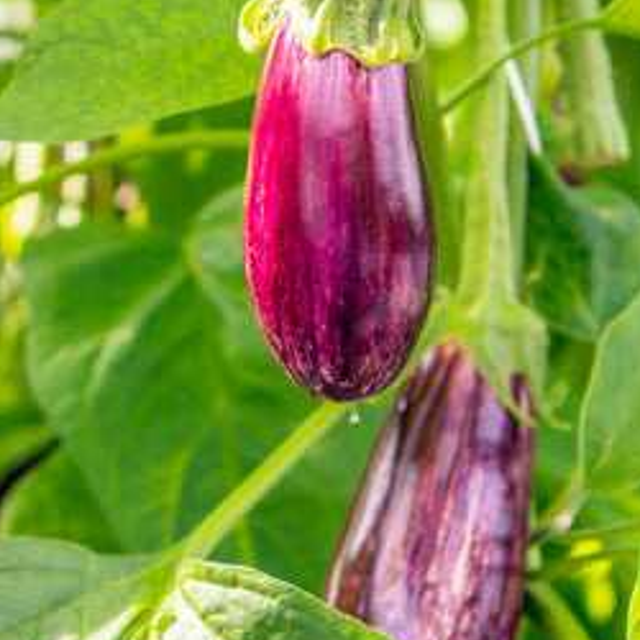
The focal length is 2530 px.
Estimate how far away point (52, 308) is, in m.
1.105
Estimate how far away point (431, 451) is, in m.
0.906
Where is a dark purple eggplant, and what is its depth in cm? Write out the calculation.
Position in the image: (336, 218)
Edge pixels: (285, 19), (352, 398)
Apparent size = √((352 − 285)² + (398 − 19)²) = 385 px
Physical size ≈ 12.0 cm
Distance = focal length × physical size ÷ apparent size = 2530 × 12.0 ÷ 385 = 78.9 cm
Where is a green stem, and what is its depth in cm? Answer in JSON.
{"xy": [487, 126], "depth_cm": 95.0}
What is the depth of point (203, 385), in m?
1.084
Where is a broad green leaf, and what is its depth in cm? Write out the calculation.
Position in the image: (177, 390)
Edge pixels: (60, 236), (316, 584)
Apparent size = √((316 − 60)² + (584 − 236)²) = 432 px
Physical size ≈ 18.5 cm
Distance = focal length × physical size ÷ apparent size = 2530 × 18.5 ÷ 432 = 108.3 cm
